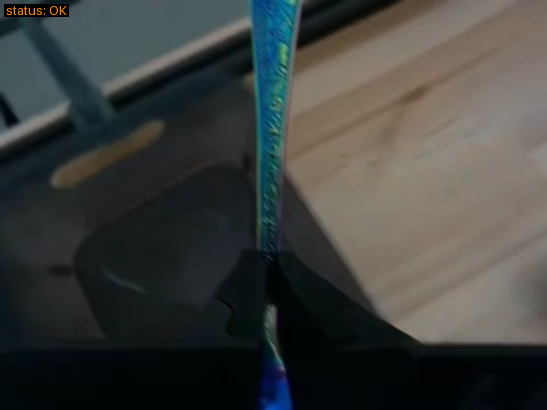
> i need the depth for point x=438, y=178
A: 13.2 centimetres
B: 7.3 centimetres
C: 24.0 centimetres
C
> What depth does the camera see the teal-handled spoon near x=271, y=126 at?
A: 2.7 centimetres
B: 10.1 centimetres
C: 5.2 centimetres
B
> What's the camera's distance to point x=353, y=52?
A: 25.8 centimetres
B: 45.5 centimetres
A
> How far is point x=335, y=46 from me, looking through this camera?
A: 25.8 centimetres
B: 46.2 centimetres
A
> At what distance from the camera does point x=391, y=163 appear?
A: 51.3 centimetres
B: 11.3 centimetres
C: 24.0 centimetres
C
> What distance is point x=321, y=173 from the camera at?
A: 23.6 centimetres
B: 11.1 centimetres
A
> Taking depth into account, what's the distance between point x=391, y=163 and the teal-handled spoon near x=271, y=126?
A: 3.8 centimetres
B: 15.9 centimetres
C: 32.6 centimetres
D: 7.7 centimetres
B
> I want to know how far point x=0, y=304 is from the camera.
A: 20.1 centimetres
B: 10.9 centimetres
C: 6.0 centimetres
A
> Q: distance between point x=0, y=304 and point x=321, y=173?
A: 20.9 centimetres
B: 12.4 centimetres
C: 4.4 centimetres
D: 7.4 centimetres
A
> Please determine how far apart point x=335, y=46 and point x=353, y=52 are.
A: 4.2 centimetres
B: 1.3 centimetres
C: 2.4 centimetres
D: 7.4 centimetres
B
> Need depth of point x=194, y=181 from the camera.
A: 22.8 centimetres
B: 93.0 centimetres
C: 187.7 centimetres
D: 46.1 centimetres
A
